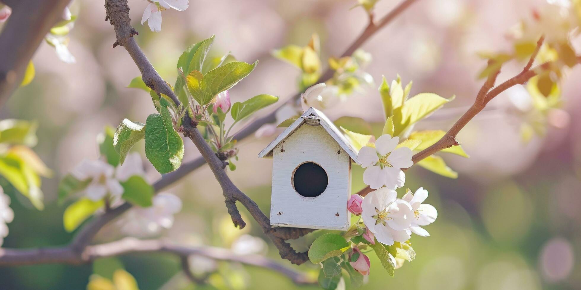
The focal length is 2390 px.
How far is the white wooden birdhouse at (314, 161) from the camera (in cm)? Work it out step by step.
Opposite edges: (310, 107), (310, 229)
True size ≈ 9.3 cm
Apparent size = 229 − 107 = 122 px
Distance from the camera = focal length × true size / apparent size = 2390 × 9.3 / 122 = 182.2 cm
